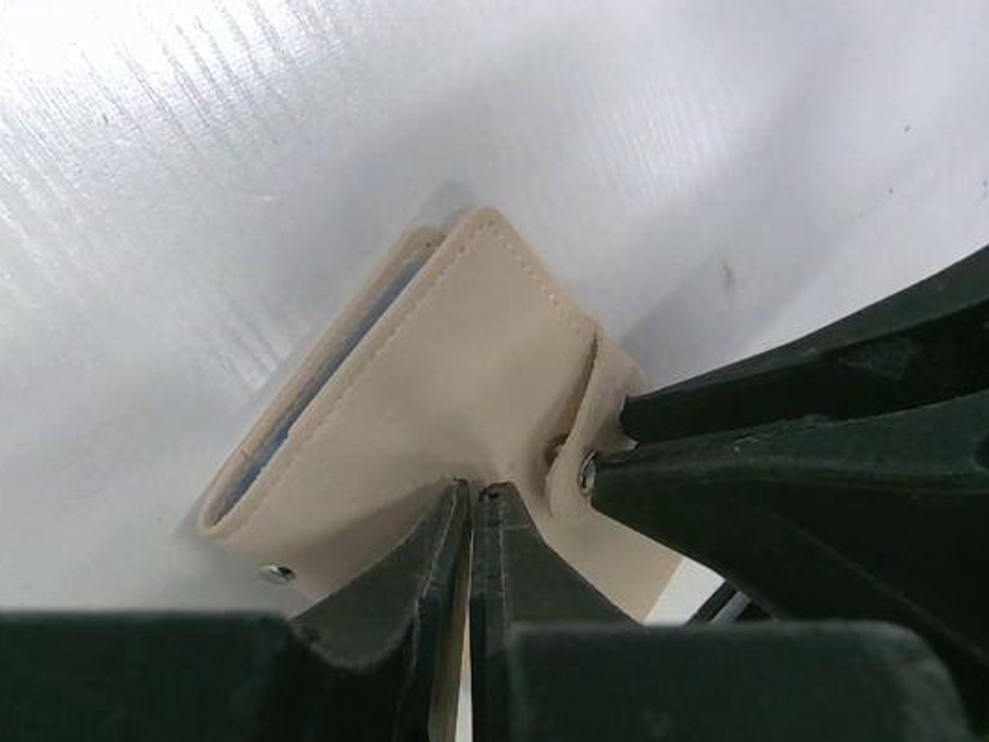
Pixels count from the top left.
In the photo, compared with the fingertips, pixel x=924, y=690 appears lower.
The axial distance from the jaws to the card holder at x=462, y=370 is 18 millimetres.
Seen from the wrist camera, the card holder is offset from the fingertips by 3 millimetres to the left.
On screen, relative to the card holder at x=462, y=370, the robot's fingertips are lower.
